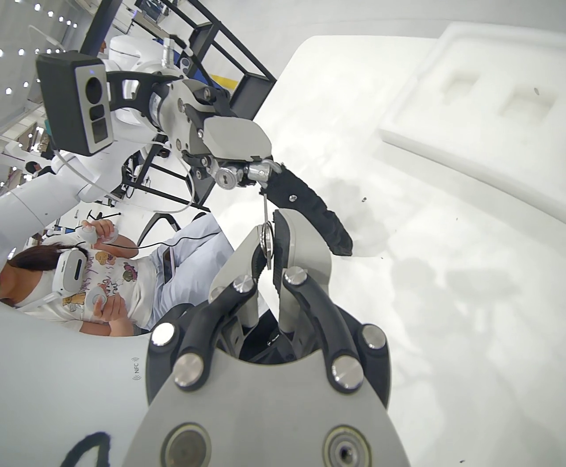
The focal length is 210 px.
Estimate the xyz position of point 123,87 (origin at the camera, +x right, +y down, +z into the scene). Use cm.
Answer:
(-15.0, -13.5, 19.8)

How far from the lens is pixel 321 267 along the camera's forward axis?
0.099 metres

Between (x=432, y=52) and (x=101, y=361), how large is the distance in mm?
729

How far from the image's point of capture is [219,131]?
0.164 meters

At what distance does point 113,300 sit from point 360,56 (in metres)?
1.006

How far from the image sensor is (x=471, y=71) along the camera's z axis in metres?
0.270

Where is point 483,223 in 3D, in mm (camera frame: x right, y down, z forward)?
(271, -2, 259)

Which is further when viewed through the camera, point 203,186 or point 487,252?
point 203,186

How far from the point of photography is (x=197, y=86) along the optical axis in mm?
186

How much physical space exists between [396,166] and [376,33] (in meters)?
1.240

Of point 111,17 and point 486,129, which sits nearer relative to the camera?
point 486,129

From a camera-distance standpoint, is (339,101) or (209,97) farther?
(339,101)

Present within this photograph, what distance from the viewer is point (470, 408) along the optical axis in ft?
0.721

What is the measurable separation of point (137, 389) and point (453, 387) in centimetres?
45.8

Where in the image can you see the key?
(265, 208)

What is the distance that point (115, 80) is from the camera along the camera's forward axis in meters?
0.182

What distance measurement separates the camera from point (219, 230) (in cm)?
81.9

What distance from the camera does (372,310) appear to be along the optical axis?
32.4 centimetres
